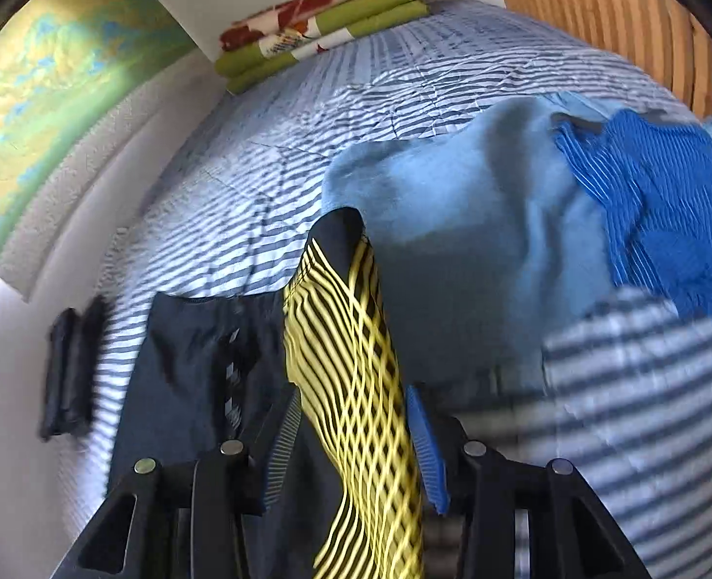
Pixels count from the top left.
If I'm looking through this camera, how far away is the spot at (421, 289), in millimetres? 184 millimetres
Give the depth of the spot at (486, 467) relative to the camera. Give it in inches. 2.5 inches
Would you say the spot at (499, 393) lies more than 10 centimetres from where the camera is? yes
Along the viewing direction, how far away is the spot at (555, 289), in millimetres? 169 millimetres
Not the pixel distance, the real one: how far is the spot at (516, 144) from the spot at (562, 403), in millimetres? 222 millimetres
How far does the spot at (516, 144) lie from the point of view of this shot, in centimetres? 22.7 centimetres
